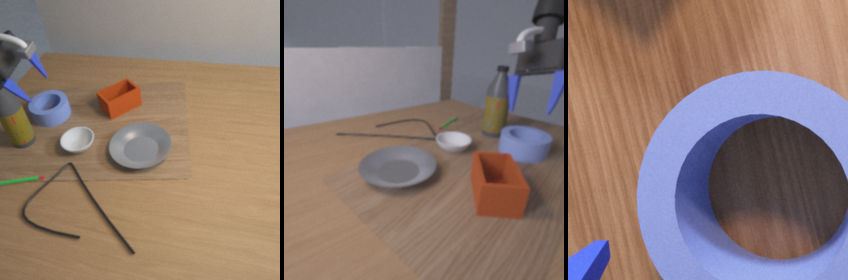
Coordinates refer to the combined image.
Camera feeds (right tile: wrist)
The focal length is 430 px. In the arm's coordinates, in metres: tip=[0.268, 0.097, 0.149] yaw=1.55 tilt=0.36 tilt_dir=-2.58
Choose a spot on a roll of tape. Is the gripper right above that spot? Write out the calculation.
Roll of tape: at (691, 155)
Spot straight below the gripper: (792, 197)
Gap right in the image ≈ -0.041 m
Gap up in the image ≈ 0.024 m
Image right, in the arm's axes = (cos(yaw), sin(yaw)) = (cos(1.55), sin(1.55)) = (0.021, 1.000)
Image up, in the arm's axes = (-sin(yaw), cos(yaw)) = (-1.000, 0.021)
Move = gap right × image right + gap up × image up = -0.041 × (0.021, 1.000) + 0.024 × (-1.000, 0.021) = (-0.025, -0.040) m
Goal = tip + move = (0.268, 0.097) + (-0.025, -0.040) = (0.243, 0.057) m
Length of the move = √((-0.025)² + (-0.040)²) = 0.047 m
Lined up (within 0.02 m)? 0.047 ≥ 0.02, so no
